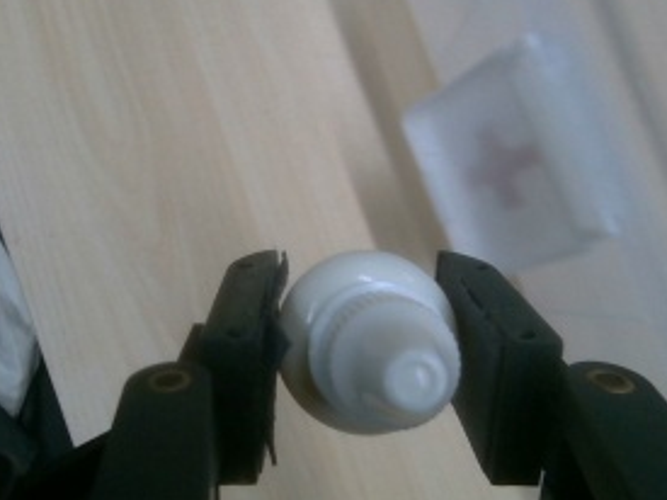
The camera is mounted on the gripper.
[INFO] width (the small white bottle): 0.027m
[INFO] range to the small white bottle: 0.077m
